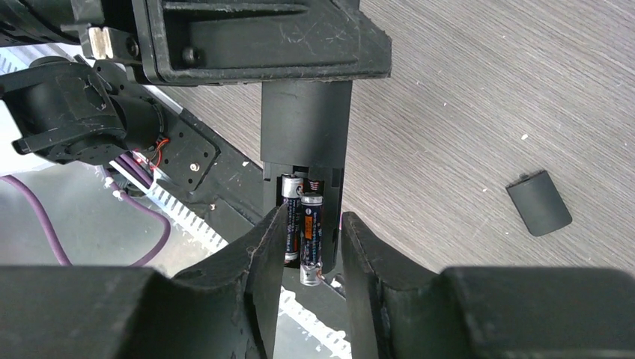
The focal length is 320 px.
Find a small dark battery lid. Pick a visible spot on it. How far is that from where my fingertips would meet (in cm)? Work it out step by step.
Where the fingertips would meet: at (312, 217), depth ≈ 14.9 cm
Small dark battery lid: at (535, 194), depth ≈ 30.7 cm
Forward = object depth − fingertip depth = 30.7 − 14.9 = 15.8 cm
Right of the fingertips ≈ 21.0 cm
Down from the fingertips ≈ -0.3 cm
Distance = √(forward² + right² + down²) = √(15.8² + 21.0² + (-0.3)²) = 26.3 cm
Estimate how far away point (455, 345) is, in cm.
3.5
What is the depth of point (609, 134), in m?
0.291
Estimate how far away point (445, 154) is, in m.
0.328
